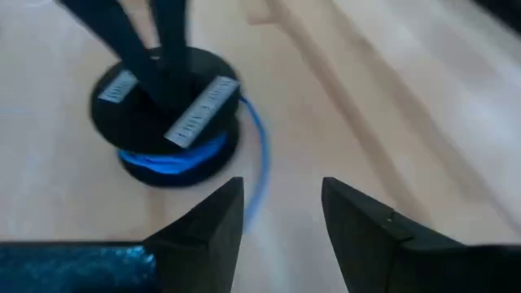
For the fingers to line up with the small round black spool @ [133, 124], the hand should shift seven centimetres to the left.
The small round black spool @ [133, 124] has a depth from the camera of twelve centimetres.
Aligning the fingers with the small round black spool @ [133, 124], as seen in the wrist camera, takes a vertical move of two centimetres up.
